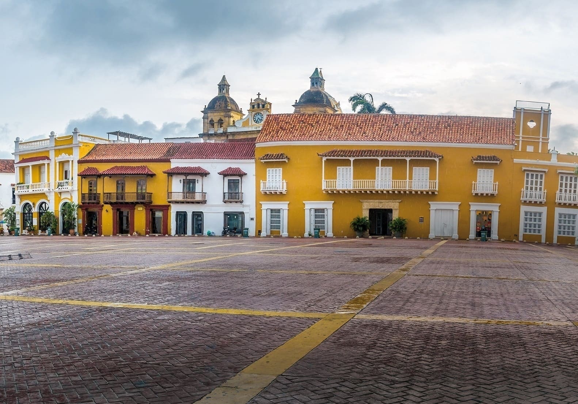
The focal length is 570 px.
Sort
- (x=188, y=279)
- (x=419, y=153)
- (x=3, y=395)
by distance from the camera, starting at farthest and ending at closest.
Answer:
(x=419, y=153)
(x=188, y=279)
(x=3, y=395)

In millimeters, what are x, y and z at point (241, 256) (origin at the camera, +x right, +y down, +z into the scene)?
(-1713, 1978, 20641)

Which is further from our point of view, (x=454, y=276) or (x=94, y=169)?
(x=94, y=169)

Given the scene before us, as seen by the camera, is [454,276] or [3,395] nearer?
[3,395]

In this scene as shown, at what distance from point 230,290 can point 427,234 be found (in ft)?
99.6

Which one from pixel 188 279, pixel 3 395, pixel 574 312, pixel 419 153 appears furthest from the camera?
pixel 419 153

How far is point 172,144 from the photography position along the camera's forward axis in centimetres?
4709

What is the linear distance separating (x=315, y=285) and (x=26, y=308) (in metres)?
5.83

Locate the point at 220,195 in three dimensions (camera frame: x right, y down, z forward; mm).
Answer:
(-5215, -489, 43625)

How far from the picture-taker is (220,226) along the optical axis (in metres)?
43.5

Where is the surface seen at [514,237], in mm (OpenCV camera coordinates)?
(15735, 2506, 39688)

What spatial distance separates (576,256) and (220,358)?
2307cm

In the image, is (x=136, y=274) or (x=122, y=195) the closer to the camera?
(x=136, y=274)

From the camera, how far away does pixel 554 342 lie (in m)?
7.43

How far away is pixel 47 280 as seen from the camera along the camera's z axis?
13641mm

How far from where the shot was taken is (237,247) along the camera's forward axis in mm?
26422

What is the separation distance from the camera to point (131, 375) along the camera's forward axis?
589 centimetres

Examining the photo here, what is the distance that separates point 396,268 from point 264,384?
37.5ft

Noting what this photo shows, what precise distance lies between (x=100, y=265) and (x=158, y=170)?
28.2 m

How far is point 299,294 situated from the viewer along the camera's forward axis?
11.3 metres

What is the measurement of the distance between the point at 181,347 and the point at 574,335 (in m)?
5.33

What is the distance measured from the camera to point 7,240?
37938mm

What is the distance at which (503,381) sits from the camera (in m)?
5.75
